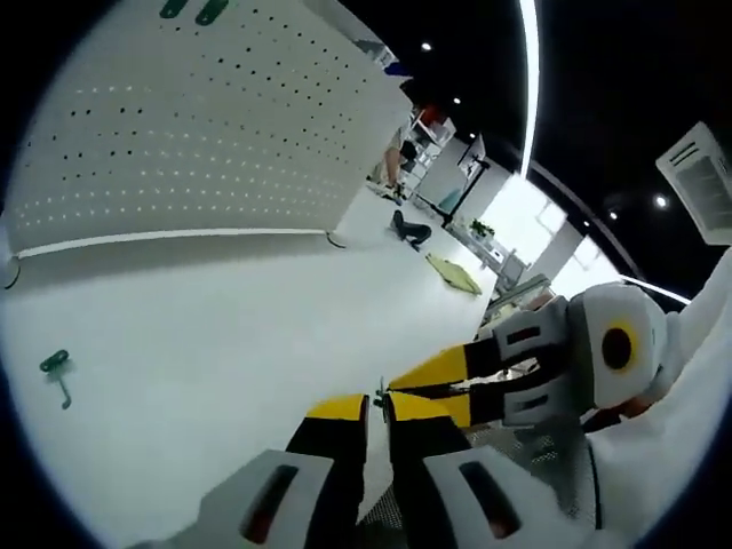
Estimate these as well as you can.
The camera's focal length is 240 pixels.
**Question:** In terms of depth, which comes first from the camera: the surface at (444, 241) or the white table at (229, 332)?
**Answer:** Should be the white table at (229, 332).

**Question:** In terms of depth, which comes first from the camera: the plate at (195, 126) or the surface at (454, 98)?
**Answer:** Should be the plate at (195, 126).

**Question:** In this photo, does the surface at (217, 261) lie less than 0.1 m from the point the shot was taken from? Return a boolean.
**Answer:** false

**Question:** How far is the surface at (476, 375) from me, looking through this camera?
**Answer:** Close to 123 mm.

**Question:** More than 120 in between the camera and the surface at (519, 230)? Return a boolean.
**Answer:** true

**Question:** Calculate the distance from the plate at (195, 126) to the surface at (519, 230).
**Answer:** The distance is about 5733 mm.

